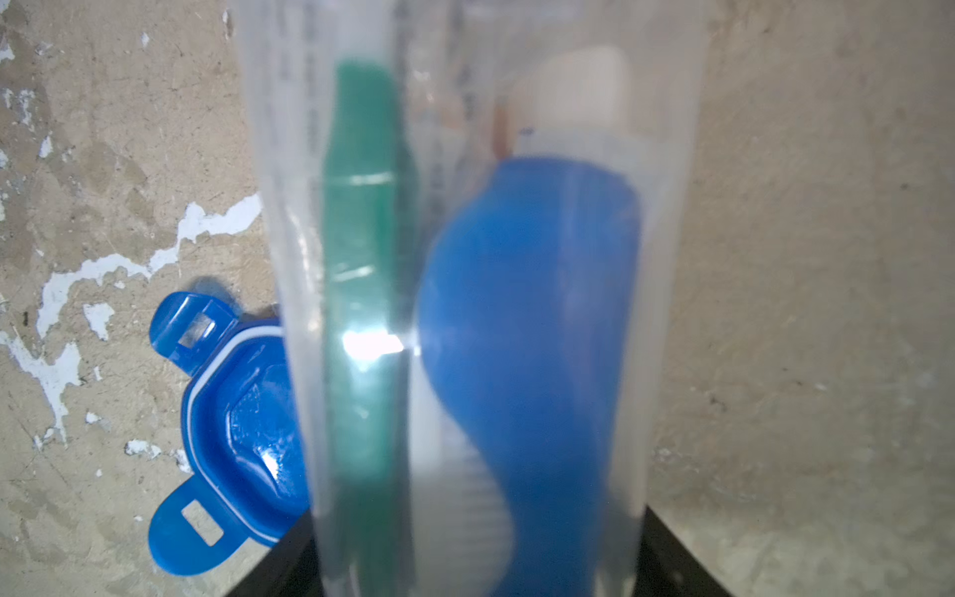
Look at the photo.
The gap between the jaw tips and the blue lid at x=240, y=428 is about 10.5 cm.
